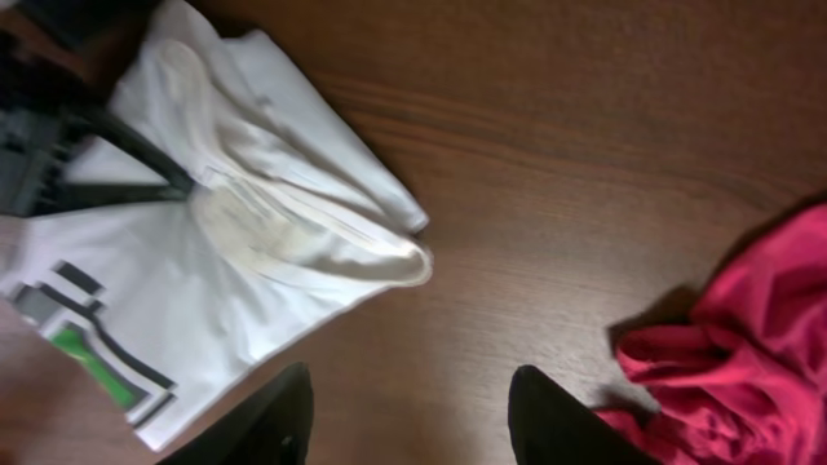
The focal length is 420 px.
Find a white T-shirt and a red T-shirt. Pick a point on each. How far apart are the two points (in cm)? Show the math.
White T-shirt: at (259, 284), depth: about 27.4 cm
Red T-shirt: at (737, 342), depth: about 26.0 cm
Difference in the image plane: about 30.6 cm
Depth difference = 27.4 - 26.0 = 1.4 cm
Total distance = sqrt(difference in the image plane^2 + depth difference^2) = sqrt(30.6^2 + 1.4^2) = 30.6 cm
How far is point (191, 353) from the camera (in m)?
0.267
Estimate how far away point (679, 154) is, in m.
0.262
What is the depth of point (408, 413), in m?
0.313
